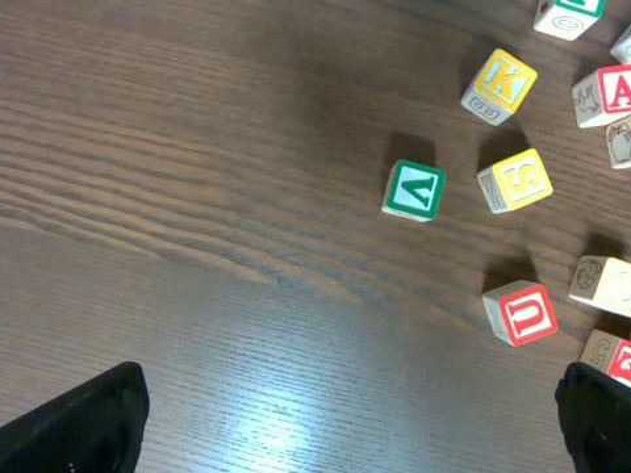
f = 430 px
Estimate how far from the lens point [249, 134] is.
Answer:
About 11.5 in.
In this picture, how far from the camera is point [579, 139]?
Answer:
About 10.9 in.
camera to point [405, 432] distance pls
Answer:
About 11.0 in.
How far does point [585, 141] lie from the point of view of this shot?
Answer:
About 10.9 in.
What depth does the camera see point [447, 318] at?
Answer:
About 11.0 in.
